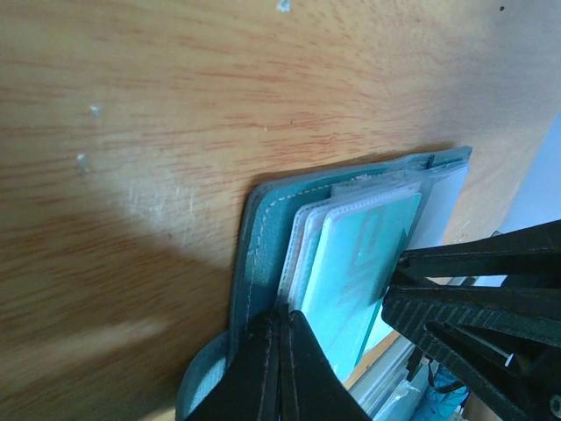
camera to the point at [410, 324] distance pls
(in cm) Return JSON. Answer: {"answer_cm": 12.6}
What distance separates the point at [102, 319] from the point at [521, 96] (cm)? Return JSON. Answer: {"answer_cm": 31.5}
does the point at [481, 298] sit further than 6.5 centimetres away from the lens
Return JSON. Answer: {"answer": true}
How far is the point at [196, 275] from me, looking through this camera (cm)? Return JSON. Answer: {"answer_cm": 7.4}
